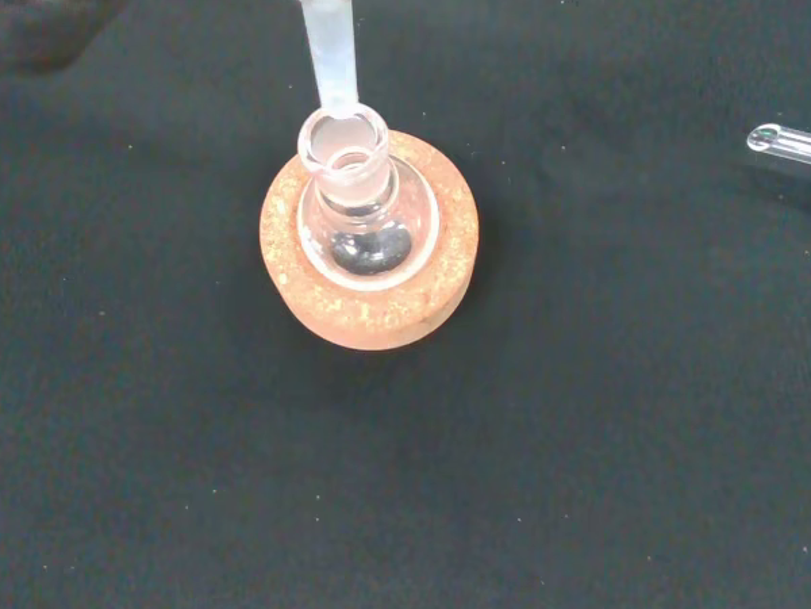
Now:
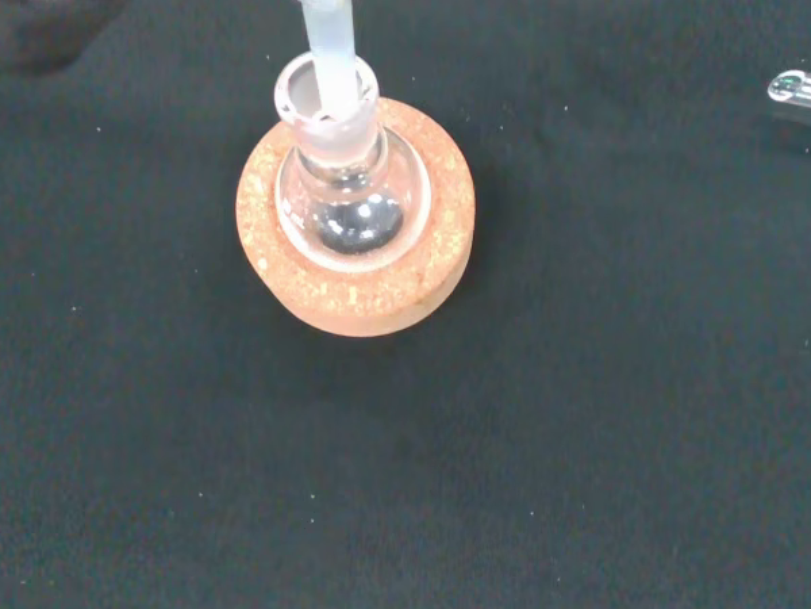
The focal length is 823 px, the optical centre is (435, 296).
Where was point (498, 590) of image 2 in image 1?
[485, 590]
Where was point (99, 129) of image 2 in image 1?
[131, 147]
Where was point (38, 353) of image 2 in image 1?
[67, 354]
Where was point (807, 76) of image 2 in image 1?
[783, 129]
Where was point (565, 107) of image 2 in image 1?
[563, 147]
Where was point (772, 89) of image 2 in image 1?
[751, 140]
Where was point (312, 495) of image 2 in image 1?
[318, 496]
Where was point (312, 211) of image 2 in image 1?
[330, 234]
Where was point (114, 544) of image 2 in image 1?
[131, 534]
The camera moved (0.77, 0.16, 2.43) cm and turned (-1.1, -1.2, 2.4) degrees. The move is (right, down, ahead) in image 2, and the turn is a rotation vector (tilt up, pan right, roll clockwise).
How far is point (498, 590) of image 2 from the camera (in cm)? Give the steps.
Match in image 1: (485, 590)
Lens distortion: small
With the camera's turn undone = (485, 590) rotated by (1.1, 1.2, -2.4) degrees = (514, 570)
Shift in y = 570 - 590 = -20 px
Pixels from centre = 570 - 296 = 274 px
Depth = (focal length × move down - pixels from centre × move ahead) / shift = (823 × 0.16 - 274 × 2.43) / (-20) = (131.68 - 665.82) / (-20) = -534.14 / (-20) = 26.7 cm
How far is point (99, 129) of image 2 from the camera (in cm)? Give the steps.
Match in image 1: (131, 147)
Lens distortion: small
With the camera's turn undone = (131, 147) rotated by (1.1, 1.2, -2.4) degrees = (143, 144)
Shift in x = 143 - 99 = 44 px
Pixels from centre = 143 - 435 = -292 px
Depth = (focal length × move right - pixels from centre × move ahead) / shift = (823 × 0.77 - (-292) × 2.43) / 44 = (633.71 - (-709.56)) / 44 = 1343.27 / 44 = 30.5 cm
